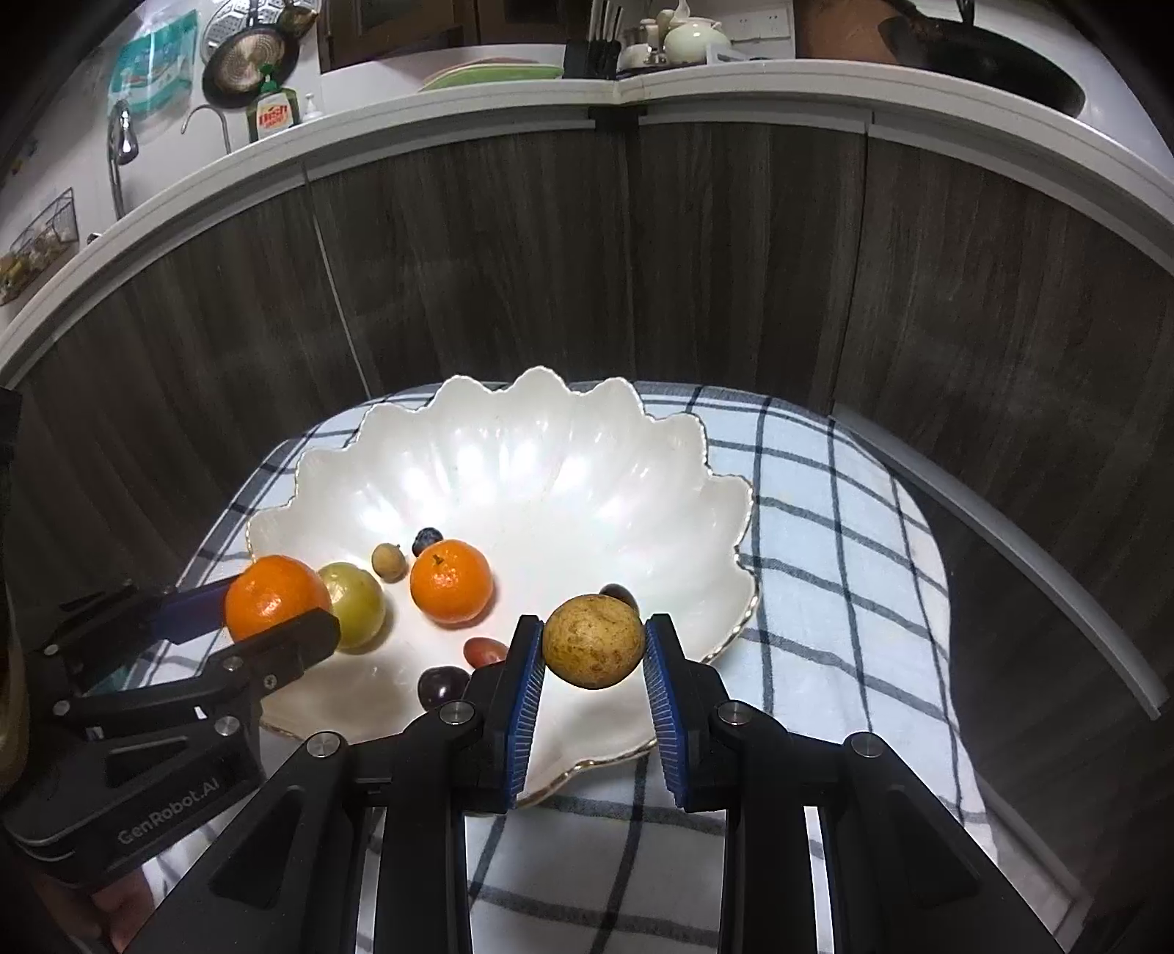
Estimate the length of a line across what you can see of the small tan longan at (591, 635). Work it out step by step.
Physical span ≈ 2.5 cm
Edges: (578, 596), (609, 687)
Span in pixels = sqrt((609 - 578)^2 + (687 - 596)^2) = 96 px
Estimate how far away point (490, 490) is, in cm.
31.3
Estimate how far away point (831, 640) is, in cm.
21.3
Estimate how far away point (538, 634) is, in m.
0.110
